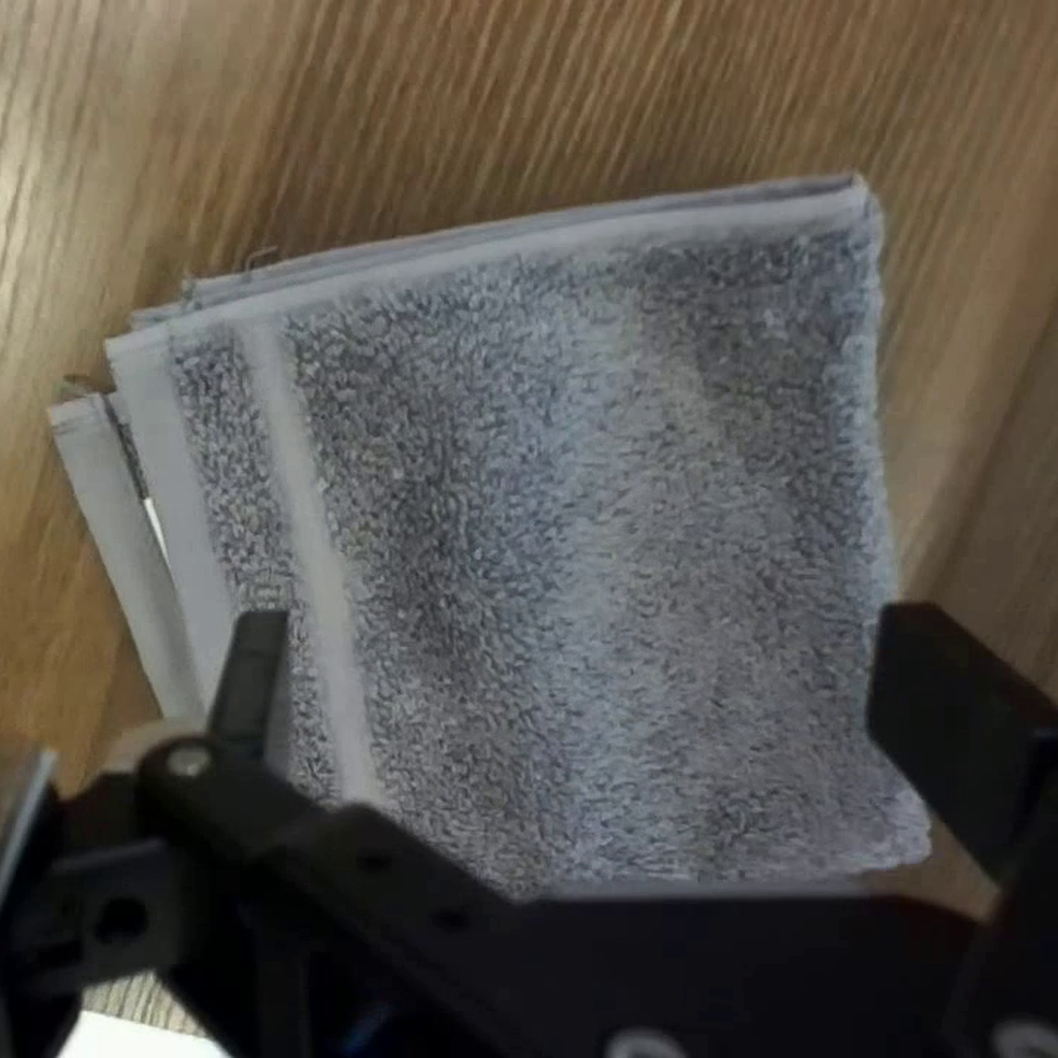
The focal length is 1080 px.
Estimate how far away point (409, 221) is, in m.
0.250
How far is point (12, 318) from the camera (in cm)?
25.0
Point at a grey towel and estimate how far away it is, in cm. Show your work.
Location: (512, 453)
Edge pixels: (174, 582), (885, 522)
Size in the image = sqrt((885 - 174)**2 + (582 - 522)**2) = 714 px
True size ~ 17.2 cm
Distance from the camera = focal length * true size / size in the image = 1080 * 17.2 / 714 = 26.0 cm
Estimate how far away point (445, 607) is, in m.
0.262
